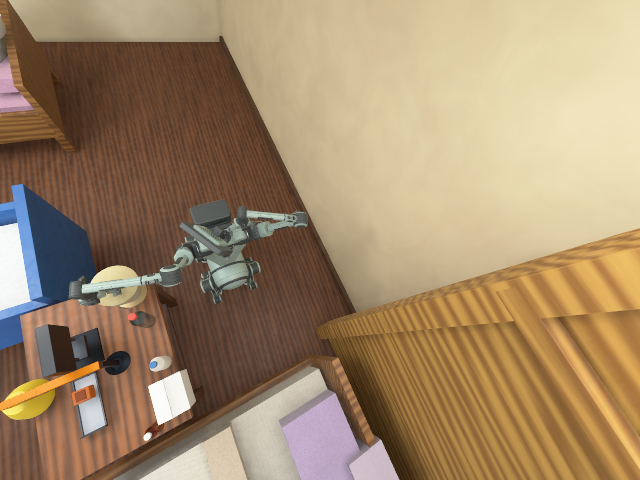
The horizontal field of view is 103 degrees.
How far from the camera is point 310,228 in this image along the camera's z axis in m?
2.799

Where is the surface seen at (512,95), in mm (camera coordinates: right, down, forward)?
(683, -513, 899)

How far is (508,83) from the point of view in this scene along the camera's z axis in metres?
0.899

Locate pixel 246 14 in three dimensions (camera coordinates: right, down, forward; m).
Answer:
(-0.756, -2.319, 2.606)

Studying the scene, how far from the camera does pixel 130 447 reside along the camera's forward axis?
124.7 cm

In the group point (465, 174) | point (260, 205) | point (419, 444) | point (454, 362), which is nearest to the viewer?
point (454, 362)

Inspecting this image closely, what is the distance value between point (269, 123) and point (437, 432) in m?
3.142

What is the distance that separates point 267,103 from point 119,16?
77.42 inches

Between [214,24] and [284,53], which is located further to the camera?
[214,24]

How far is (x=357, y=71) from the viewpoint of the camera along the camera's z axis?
4.956ft

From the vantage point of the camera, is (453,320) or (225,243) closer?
(453,320)

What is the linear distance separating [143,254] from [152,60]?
8.300 ft

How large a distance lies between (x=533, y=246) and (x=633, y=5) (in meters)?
0.709

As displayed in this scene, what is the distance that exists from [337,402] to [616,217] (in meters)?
1.513

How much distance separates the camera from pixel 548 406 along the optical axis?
0.747m

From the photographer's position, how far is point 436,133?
1.196 meters

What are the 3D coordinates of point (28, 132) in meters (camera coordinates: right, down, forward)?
(-2.420, -0.892, 2.104)

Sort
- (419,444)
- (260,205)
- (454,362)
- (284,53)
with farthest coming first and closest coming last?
(260,205)
(284,53)
(419,444)
(454,362)

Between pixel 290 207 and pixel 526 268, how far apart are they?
2399 mm

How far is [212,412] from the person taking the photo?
177.2cm

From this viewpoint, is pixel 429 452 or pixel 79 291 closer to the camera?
pixel 79 291

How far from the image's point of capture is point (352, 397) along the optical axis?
1.527 m

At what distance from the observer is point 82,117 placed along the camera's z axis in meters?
2.599
